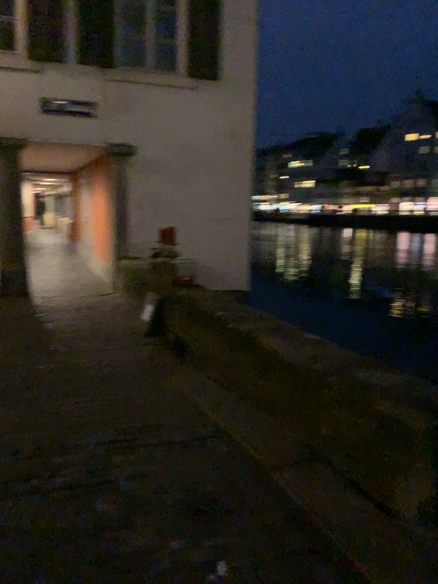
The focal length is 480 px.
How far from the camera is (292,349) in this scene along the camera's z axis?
10.1ft

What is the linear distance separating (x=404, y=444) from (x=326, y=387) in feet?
1.91

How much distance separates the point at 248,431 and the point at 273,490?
0.59 m

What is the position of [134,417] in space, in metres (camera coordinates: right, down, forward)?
(-0.56, 0.89, 3.24)

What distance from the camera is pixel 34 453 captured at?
2662 millimetres

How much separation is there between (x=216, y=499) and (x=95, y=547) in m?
0.63

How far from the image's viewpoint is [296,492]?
233cm

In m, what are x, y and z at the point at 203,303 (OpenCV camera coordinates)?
(-0.14, 0.17, 4.49)

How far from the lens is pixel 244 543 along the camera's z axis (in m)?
2.03

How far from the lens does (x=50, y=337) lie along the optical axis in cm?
497

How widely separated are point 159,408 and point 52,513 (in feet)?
4.35

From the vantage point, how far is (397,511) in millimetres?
2098

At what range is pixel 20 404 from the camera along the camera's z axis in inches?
131

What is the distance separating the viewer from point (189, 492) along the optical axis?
2.38 meters

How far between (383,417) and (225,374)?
6.02 feet

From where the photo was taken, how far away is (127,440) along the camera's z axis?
290 centimetres

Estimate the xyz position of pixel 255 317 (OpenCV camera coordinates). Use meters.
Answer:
(0.30, 0.25, 3.82)
